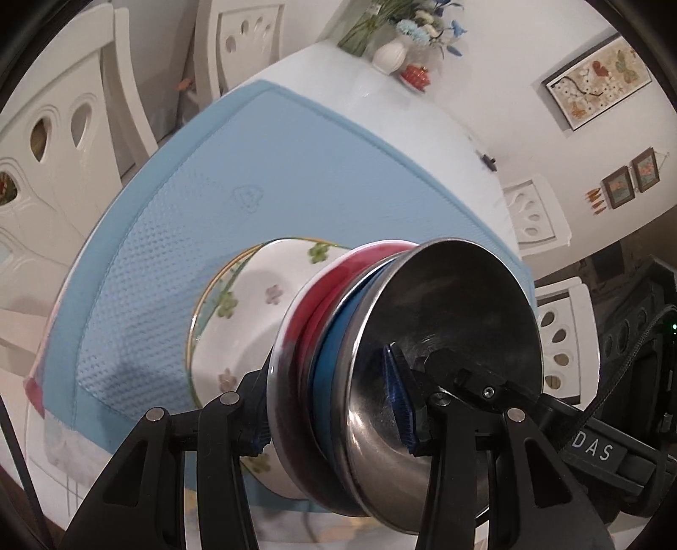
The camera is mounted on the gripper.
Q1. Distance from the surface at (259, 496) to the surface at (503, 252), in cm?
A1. About 60.3 centimetres

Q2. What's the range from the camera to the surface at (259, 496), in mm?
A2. About 143 millimetres

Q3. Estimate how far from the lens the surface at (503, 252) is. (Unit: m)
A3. About 0.493 metres

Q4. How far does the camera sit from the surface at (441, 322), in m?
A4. About 0.145 metres

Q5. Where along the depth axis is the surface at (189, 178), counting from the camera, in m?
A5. About 0.205 metres

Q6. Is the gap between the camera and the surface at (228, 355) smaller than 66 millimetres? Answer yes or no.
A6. No

